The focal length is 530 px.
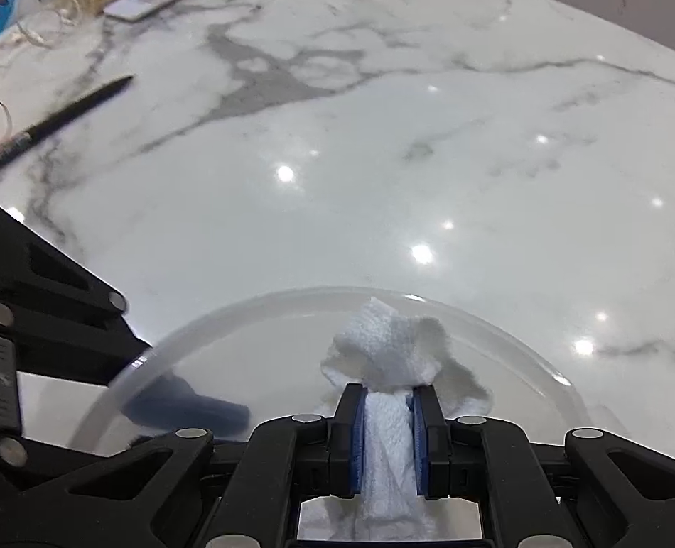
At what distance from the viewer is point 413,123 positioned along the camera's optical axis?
0.317 m

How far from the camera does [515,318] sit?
0.232 meters

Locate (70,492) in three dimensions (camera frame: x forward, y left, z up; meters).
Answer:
(0.067, 0.040, -0.032)

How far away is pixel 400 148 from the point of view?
303mm

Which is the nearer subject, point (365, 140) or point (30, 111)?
point (365, 140)

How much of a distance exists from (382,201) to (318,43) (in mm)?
177

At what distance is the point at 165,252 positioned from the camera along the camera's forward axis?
0.875 ft

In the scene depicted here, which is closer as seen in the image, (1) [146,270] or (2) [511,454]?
(2) [511,454]

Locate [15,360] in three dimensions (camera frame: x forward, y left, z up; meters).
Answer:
(0.115, 0.081, -0.021)

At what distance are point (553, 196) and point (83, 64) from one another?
0.387 m

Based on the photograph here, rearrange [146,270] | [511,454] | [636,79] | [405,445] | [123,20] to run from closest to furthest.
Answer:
[511,454] < [405,445] < [146,270] < [636,79] < [123,20]

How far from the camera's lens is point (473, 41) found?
1.233 ft

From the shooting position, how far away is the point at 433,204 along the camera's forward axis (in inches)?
10.85

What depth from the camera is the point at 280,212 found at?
27.8cm

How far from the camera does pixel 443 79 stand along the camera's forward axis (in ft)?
1.132

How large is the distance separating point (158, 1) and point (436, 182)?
350 millimetres

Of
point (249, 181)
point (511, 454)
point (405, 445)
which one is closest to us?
point (511, 454)

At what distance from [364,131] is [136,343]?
20.4cm

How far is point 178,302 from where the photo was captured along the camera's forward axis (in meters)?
0.247

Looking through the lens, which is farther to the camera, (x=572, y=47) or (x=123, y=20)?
(x=123, y=20)

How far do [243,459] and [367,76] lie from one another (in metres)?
0.317

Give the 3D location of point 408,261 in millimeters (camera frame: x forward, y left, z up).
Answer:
(254, -34, 6)

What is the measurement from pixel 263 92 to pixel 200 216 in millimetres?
115
